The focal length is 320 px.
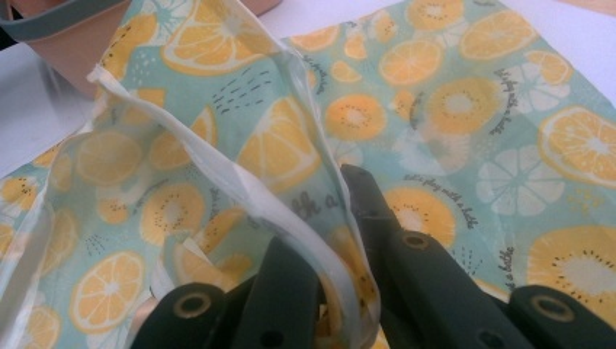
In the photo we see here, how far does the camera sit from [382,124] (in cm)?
23.0

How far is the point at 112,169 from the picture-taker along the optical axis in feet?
0.75

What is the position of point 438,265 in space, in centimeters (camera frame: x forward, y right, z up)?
(6.4, 2.7, -1.9)

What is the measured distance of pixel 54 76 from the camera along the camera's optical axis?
35.6cm

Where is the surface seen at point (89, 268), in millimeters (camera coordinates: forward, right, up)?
(208, -145, -62)

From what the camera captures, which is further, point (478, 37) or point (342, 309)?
point (478, 37)

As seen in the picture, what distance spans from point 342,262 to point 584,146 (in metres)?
0.17

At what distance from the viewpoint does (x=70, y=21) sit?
246mm

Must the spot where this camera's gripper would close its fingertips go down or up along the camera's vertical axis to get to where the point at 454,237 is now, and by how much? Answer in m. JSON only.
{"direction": "down", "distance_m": 0.028}

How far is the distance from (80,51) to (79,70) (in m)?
0.02

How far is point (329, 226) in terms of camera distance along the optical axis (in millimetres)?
80

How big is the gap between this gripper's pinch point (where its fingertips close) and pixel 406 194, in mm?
97

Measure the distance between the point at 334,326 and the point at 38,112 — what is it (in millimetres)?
392

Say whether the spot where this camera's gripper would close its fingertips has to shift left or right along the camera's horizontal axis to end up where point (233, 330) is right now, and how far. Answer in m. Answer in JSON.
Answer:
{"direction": "left", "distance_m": 0.023}

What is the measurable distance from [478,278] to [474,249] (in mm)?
16

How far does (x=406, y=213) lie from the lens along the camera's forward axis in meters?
0.19

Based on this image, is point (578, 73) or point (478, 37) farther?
point (478, 37)

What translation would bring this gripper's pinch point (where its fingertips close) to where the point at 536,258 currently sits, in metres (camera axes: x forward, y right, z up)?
(0.039, 0.102, -0.034)

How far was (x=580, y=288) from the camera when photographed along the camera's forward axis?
5.42 inches

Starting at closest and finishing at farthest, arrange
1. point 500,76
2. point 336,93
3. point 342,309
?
1. point 342,309
2. point 500,76
3. point 336,93

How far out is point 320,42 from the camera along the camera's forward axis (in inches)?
11.43

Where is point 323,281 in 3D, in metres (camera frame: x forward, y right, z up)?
(0.068, 0.003, -0.023)

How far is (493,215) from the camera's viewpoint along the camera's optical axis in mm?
171

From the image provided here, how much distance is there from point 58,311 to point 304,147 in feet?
0.68

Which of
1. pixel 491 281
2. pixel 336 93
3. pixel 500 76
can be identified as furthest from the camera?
pixel 336 93

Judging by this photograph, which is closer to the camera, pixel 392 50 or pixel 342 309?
pixel 342 309

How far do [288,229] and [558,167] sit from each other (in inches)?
6.38
